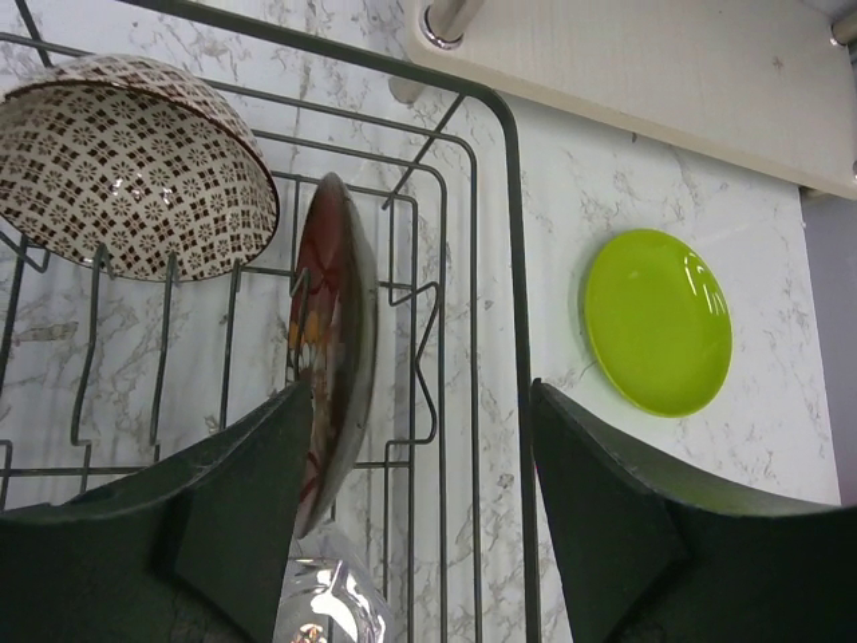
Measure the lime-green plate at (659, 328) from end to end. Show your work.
Actual size ≈ 15.0 cm
Opposite edges: (615, 237), (700, 407)
Apparent size = √((700 − 615)² + (407 − 237)²) = 190 px
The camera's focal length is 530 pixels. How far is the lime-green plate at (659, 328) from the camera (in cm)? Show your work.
Distance from the camera = focal length × actual size ÷ apparent size = 530 × 15.0 ÷ 190 = 41.8 cm
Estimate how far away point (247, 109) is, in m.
0.336
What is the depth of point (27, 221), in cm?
23.0
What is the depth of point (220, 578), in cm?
8.4
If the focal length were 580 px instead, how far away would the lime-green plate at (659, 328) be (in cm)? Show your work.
Distance from the camera = focal length × actual size ÷ apparent size = 580 × 15.0 ÷ 190 = 45.8 cm
